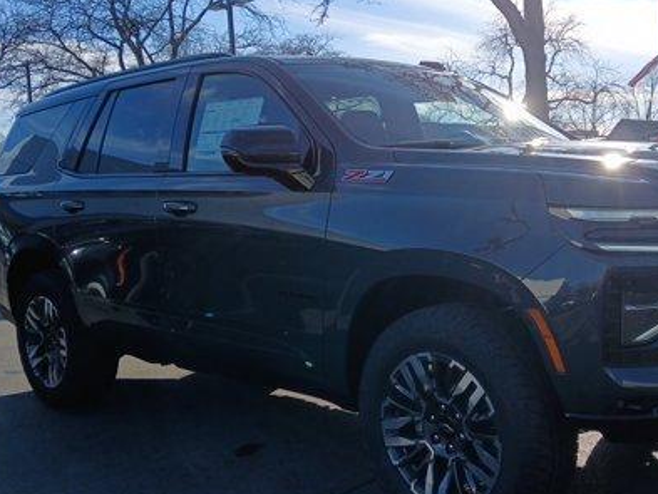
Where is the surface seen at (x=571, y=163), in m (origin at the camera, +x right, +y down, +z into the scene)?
(0.85, -0.29, 2.99)

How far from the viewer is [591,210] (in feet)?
9.23

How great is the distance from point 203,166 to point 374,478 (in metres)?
1.68

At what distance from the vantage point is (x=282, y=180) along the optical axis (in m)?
3.70

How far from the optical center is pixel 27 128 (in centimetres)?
605

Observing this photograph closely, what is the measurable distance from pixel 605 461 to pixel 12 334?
6200mm

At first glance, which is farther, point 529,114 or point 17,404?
point 17,404

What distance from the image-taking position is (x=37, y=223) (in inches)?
213

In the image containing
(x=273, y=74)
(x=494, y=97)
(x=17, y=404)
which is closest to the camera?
(x=273, y=74)

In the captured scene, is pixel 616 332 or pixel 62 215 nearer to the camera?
pixel 616 332

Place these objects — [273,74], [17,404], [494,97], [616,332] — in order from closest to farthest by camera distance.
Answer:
[616,332], [273,74], [494,97], [17,404]

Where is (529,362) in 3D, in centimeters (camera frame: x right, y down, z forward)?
(70, 40, 300)

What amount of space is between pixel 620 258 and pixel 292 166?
1.43 m

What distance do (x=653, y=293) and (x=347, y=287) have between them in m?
1.22

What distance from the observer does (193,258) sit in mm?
4216

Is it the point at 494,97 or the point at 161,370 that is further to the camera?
the point at 161,370

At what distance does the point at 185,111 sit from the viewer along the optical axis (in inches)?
176

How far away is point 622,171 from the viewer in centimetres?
287

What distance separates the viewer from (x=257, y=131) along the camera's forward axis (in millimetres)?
3460

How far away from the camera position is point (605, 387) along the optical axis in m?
2.75

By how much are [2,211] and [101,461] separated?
2.11 meters

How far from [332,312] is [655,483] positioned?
1.61m

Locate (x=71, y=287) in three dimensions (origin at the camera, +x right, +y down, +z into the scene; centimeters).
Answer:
(-148, 23, 519)
